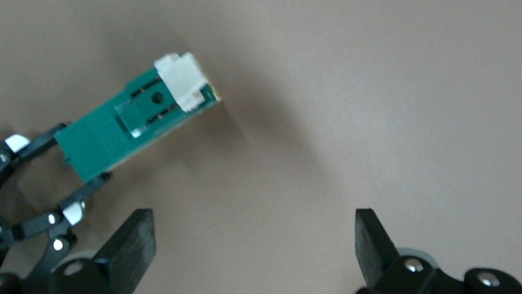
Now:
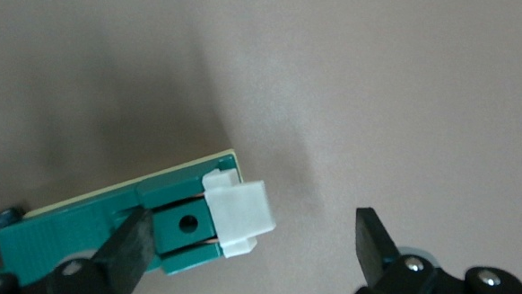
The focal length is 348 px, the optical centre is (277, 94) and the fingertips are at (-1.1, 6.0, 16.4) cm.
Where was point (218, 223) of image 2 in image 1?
[172, 90]
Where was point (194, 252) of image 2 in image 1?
[166, 115]
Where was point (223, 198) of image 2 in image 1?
[170, 72]
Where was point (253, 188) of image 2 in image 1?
[185, 59]
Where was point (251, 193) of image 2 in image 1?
[185, 63]
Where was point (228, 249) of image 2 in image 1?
[183, 105]
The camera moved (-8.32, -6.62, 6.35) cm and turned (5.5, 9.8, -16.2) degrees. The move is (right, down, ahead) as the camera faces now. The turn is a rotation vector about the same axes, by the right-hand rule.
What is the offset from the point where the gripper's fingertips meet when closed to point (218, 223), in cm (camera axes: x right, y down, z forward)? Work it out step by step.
Same point in image 1: (172, 90)
Lens distortion: small
With the camera's turn undone = (172, 90) rotated by (-5.5, -9.8, 16.2) degrees = (105, 84)
Shift in y = 84 - 223 = -139 px
Pixels from centre = 84 - 94 = -10 px
Depth = (focal length * move down - pixels from centre * move ahead) / shift = (348 * (-6.62) - (-10) * 6.35) / (-139) = (-2303.76 - (-63.5)) / (-139) = -2240.26 / (-139) = 16.1 cm
Right of the camera = (x - centre x) * depth / focal length = (218 - 277) * 16.1 / 348 = -2.7 cm
Down from the camera = (y - centre y) * depth / focal length = (223 - 94) * 16.1 / 348 = 6.0 cm
From the fingertips = (right, down, depth) - fingertips = (-2.7, 6.0, 16.1) - (-1.1, 6.0, 16.4) = (-1.6, 0.0, -0.3) cm
Is that point where the fingertips would close? yes
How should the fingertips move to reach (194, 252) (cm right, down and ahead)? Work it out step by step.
Same point in image 1: (166, 115)
Lens distortion: small
With the camera's turn undone = (166, 115) rotated by (-5.5, -9.8, 16.2) degrees = (89, 108)
Shift in y = 108 - 252 = -144 px
Pixels from centre = 108 - 94 = 14 px
Depth = (focal length * move down - pixels from centre * move ahead) / shift = (348 * (-6.62) - 14 * 6.35) / (-144) = (-2303.76 - 88.9) / (-144) = -2392.66 / (-144) = 16.6 cm
Right of the camera = (x - centre x) * depth / focal length = (194 - 277) * 16.6 / 348 = -4.0 cm
Down from the camera = (y - centre y) * depth / focal length = (252 - 94) * 16.6 / 348 = 7.5 cm
From the fingertips = (right, down, depth) - fingertips = (-4.0, 7.5, 16.6) - (-1.1, 6.0, 16.4) = (-2.9, 1.5, 0.2) cm
Is that point where the fingertips would close? maybe
